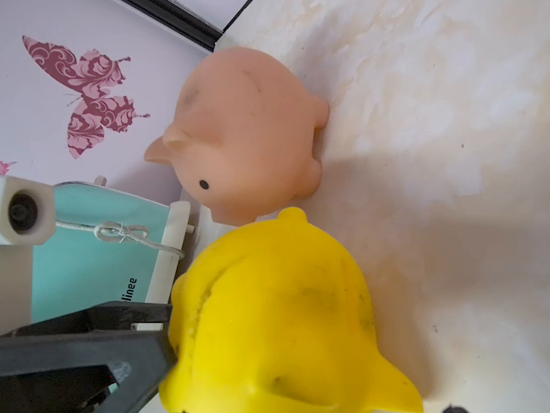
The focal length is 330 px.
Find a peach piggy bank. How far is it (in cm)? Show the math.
Pixel: (251, 126)
Edge pixels: (196, 200), (298, 79)
Size in the image = sqrt((298 - 196)**2 + (200 - 79)**2) = 158 px
Physical size ~ 10.8 cm
Distance from the camera = focal length * physical size / size in the image = 330 * 10.8 / 158 = 22.6 cm
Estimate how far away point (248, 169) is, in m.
0.225
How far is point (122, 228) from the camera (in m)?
0.406
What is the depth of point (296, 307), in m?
0.131
